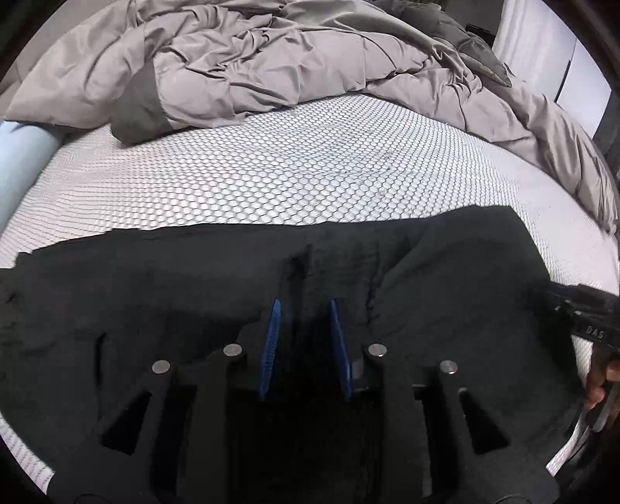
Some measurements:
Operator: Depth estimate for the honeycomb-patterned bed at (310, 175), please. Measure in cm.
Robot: around 26.2 cm
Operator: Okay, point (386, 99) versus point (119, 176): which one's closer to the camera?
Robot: point (119, 176)
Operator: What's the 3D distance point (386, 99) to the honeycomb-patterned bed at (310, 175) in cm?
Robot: around 31.3 cm
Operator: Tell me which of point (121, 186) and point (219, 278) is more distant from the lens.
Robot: point (121, 186)
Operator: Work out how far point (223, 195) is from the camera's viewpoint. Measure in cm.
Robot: around 23.4 cm
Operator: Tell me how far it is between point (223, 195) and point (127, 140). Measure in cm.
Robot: around 21.2 cm
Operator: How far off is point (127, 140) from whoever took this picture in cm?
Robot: around 26.5 cm
